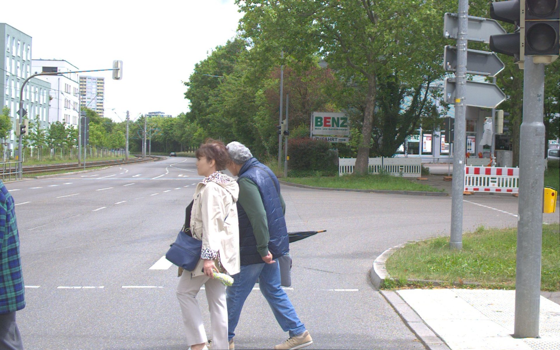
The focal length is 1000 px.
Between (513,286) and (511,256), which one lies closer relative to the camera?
(513,286)

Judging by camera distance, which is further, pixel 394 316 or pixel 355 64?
pixel 355 64

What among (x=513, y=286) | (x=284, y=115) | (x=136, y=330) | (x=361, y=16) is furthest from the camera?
(x=284, y=115)

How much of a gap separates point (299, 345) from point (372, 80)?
44.7 metres

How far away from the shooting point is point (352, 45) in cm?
4602

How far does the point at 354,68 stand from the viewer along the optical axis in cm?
5080

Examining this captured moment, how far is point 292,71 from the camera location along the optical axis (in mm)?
58252

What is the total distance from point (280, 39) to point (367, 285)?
105 ft

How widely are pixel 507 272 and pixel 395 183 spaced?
30473 millimetres

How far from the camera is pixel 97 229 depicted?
18799mm

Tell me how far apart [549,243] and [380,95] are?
1230 inches

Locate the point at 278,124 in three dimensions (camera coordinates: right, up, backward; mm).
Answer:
(-4, 2770, -59037)

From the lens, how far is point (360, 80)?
50.4m

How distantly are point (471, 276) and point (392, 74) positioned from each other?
3925 cm

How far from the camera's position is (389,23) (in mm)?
46770

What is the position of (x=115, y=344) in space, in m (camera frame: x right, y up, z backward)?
(-1.32, -1.39, -8.08)

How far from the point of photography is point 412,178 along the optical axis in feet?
148

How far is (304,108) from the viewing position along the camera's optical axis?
2316 inches

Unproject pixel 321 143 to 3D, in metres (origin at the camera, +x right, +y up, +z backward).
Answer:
(2.34, 1.51, -53.79)

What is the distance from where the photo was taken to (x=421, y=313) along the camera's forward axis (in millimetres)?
9435

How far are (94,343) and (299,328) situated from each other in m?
1.70

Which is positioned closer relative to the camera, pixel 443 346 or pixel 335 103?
pixel 443 346

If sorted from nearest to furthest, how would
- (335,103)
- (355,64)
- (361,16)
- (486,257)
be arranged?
(486,257) → (361,16) → (355,64) → (335,103)
